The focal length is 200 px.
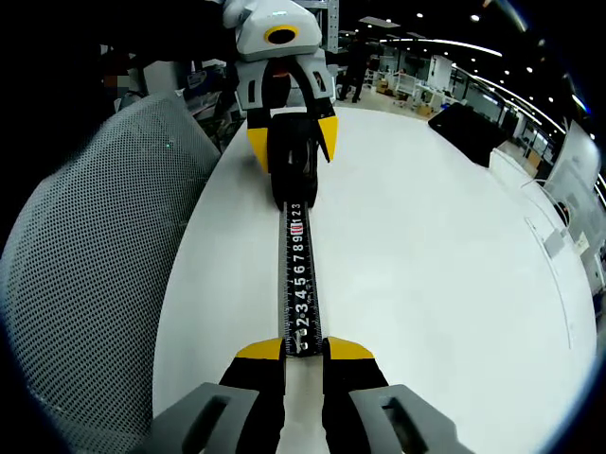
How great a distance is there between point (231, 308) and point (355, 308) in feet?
0.307

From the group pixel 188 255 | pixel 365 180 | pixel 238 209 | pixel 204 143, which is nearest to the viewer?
pixel 188 255

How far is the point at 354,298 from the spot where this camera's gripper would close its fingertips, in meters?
0.043

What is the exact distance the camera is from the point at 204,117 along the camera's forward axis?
3.029ft

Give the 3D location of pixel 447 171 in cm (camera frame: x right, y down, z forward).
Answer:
(25.2, -12.0, 27.5)

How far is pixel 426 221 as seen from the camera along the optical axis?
196 millimetres

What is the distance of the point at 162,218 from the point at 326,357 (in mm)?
216

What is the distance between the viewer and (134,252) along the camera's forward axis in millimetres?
145

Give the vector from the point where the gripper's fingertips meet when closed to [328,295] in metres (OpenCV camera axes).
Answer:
(0.013, -0.019, 0.022)

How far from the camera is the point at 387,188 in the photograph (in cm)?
22.9

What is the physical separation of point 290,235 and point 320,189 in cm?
8.4

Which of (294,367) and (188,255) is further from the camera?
(188,255)

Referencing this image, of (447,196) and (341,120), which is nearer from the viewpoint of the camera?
(447,196)

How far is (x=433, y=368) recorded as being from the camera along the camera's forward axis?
0.106 m

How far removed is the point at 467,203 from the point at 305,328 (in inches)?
11.26

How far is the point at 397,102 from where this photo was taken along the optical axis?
10.117 ft

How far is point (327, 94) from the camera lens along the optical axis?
0.164 meters

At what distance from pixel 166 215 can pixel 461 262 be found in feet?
1.095

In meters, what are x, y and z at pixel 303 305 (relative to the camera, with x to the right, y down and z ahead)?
(-0.001, 0.043, 0.127)

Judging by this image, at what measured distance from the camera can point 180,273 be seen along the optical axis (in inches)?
6.13

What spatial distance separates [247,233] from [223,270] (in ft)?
0.142

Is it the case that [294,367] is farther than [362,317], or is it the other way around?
[362,317]

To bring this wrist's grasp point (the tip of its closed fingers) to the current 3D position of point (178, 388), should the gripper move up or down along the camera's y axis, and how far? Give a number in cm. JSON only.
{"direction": "down", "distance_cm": 4.8}

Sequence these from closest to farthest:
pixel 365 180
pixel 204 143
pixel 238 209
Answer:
pixel 238 209 < pixel 365 180 < pixel 204 143

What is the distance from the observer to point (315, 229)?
0.188m

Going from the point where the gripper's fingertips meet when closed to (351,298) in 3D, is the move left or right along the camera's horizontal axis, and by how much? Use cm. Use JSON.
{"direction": "right", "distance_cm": 3.2}

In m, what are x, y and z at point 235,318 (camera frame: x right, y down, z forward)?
(-0.052, 0.059, 0.135)
